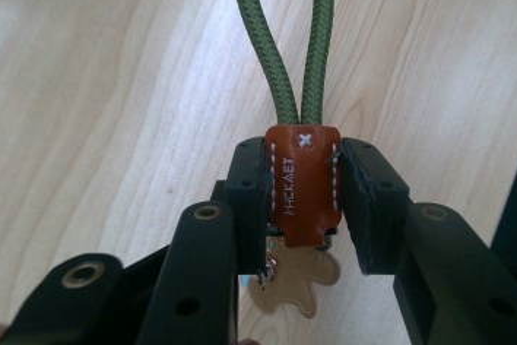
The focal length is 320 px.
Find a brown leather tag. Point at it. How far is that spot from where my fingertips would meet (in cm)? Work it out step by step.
Where the fingertips would meet: at (297, 155), depth ≈ 10.8 cm
Brown leather tag: at (303, 145), depth ≈ 10.2 cm
Ahead = object depth − fingertip depth = 10.2 − 10.8 = -0.6 cm
Right of the fingertips ≈ 0.2 cm
Down from the fingertips ≈ -0.3 cm
Straight-line distance = √(ahead² + right² + down²) = √((-0.6)² + 0.2² + (-0.3)²) = 0.7 cm
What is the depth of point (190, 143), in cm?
16.6
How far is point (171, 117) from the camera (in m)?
0.165
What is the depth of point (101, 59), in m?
0.163
